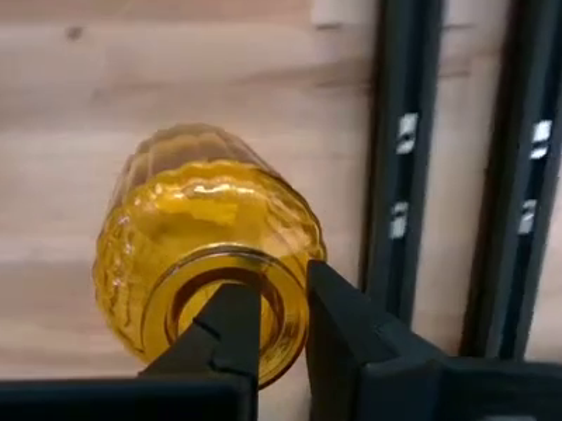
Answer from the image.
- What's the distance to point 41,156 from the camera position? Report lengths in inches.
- It's 7.4 in away.
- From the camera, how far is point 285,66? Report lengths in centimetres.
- I'd estimate 19.2 cm.
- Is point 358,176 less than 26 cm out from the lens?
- yes
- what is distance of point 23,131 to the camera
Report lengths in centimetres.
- Looks like 18.3 cm.
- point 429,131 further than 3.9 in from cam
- yes
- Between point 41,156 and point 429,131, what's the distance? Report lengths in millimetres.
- Just about 163 mm.
